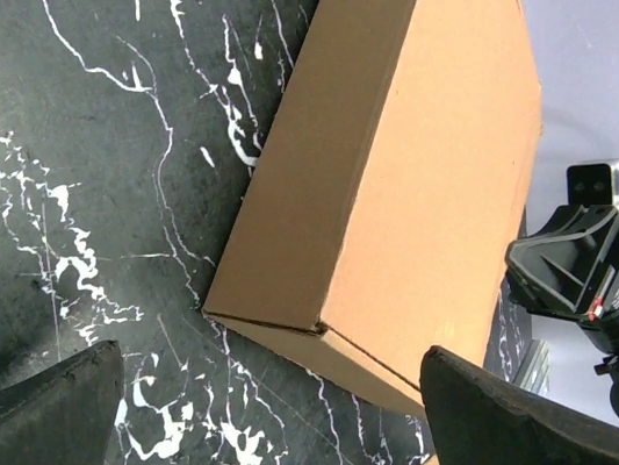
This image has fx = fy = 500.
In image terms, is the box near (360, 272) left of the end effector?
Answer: no
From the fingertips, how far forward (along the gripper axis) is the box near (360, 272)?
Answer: approximately 44 mm
